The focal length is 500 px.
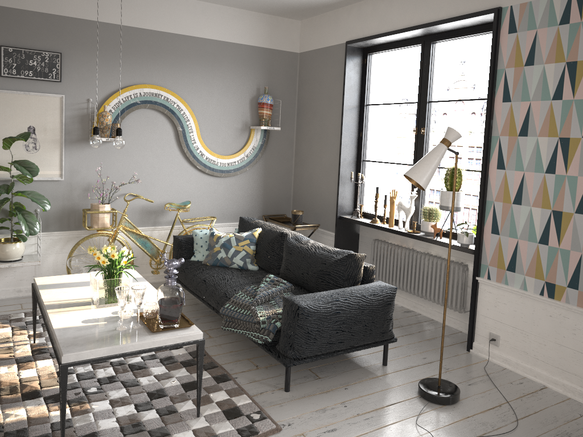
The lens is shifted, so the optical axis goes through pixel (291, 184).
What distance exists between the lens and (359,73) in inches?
210

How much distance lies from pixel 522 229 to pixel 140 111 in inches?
146

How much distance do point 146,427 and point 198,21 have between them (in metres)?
4.04

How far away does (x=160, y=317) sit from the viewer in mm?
2759

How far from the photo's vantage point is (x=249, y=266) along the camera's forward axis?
4.46 meters

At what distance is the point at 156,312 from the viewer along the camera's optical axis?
2915mm

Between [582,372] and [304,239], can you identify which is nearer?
[582,372]

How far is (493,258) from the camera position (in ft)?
12.4

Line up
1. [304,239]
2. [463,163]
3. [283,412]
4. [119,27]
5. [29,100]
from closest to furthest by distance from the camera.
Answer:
1. [283,412]
2. [304,239]
3. [29,100]
4. [119,27]
5. [463,163]

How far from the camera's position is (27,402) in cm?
287

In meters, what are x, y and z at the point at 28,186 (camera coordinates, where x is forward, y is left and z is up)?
(4.66, 2.44, -0.02)

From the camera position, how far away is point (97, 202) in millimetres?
4998

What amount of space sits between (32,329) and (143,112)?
2.28m

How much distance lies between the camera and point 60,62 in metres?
4.68

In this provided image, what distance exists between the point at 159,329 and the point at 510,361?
2.52m

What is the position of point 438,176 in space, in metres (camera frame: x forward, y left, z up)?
(44.03, -12.86, 0.65)

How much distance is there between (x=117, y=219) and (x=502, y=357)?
12.2ft

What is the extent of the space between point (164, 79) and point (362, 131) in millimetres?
2150

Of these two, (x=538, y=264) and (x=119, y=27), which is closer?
(x=538, y=264)

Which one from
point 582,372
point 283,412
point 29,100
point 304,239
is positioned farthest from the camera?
point 29,100

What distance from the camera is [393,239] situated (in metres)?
5.09

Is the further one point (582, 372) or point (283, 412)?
point (582, 372)

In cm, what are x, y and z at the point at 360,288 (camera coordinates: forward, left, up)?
(345, -47, -71)
